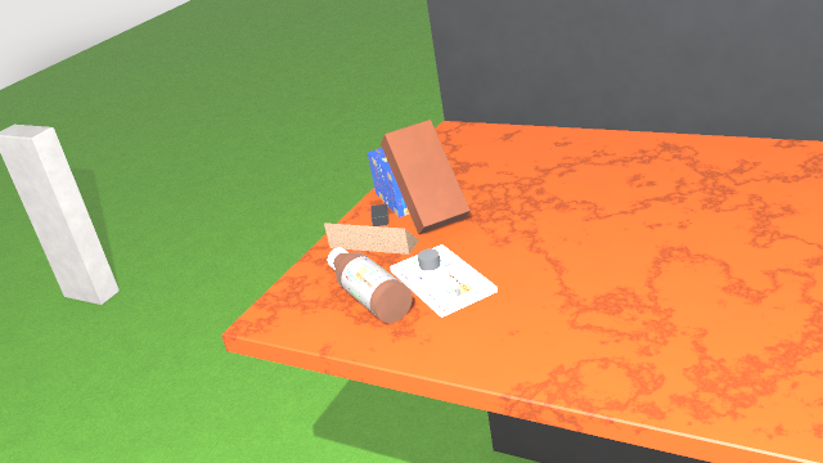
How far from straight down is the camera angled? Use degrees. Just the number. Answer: 60
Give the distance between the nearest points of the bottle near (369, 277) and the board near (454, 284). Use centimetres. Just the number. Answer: 2.2
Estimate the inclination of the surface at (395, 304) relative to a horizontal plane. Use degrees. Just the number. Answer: 90
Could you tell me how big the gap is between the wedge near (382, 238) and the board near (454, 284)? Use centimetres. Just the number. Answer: 2.1
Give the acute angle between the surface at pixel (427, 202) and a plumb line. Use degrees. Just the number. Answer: 43
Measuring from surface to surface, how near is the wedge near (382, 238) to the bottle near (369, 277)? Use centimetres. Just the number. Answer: 4.8
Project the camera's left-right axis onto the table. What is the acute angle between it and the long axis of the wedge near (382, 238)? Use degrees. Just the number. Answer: 22
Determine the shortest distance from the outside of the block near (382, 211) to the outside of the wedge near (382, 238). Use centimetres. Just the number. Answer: 2.5
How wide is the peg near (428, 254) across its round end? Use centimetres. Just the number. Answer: 2.9
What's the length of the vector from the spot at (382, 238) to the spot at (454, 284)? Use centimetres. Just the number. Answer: 15.0
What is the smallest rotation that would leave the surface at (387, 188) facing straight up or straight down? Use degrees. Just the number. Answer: 89
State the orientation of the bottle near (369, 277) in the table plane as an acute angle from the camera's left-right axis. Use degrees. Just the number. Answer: 57
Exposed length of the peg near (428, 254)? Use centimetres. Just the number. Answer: 1.6
